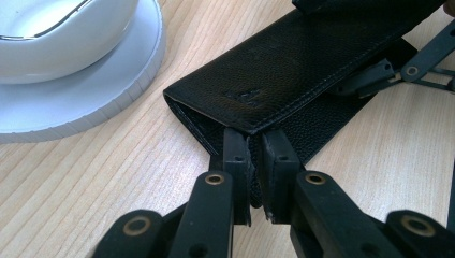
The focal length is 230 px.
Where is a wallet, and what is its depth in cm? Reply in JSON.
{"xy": [254, 92], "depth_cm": 11.4}
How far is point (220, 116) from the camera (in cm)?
10.3
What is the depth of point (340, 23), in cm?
15.5
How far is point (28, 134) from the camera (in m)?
0.143
